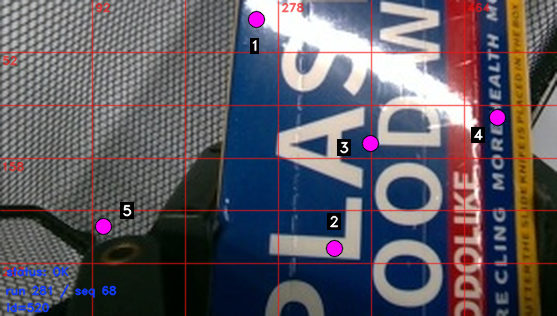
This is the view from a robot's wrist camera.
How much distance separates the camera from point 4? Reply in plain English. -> 6.5cm from the camera.
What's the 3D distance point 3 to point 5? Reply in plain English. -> Roughly 20.0cm in a straight line.
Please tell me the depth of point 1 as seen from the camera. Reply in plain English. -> It's 7.9cm away.
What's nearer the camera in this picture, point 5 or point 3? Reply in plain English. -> Point 3 is in front.
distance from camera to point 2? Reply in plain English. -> The depth is 6.7cm.
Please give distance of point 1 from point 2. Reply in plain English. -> Roughly 4.3cm in a straight line.
